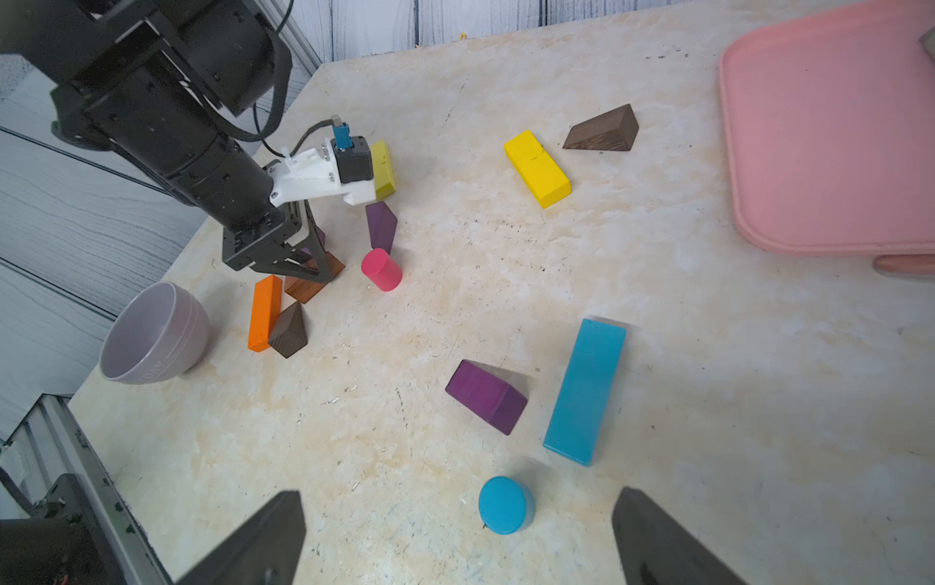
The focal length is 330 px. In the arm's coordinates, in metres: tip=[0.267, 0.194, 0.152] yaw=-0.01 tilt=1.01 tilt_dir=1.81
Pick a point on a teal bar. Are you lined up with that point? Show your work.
Teal bar: at (572, 431)
Where the gripper would land if it went straight down: (544, 502)
Gap right in the image ≈ 0.024 m
Gap up in the image ≈ 0.037 m
Image right, in the arm's axes = (cos(yaw), sin(yaw)) = (cos(-0.01), sin(-0.01)) = (1.000, -0.010)
Image up, in the arm's axes = (-sin(yaw), cos(yaw)) = (0.010, 1.000)
Move = gap right * image right + gap up * image up = 0.024 * (1.000, -0.010) + 0.037 * (0.010, 1.000) = (0.024, 0.037) m
Goal = tip + move = (0.267, 0.194) + (0.024, 0.037) = (0.291, 0.231) m
Distance to move = sqrt(0.024^2 + 0.037^2) = 0.044 m
Lined up (within 0.02 m)? 0.044 >= 0.02, so no
